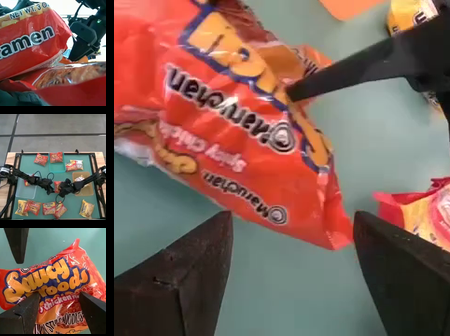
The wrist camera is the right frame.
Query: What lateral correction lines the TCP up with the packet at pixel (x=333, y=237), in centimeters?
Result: 1.5 right
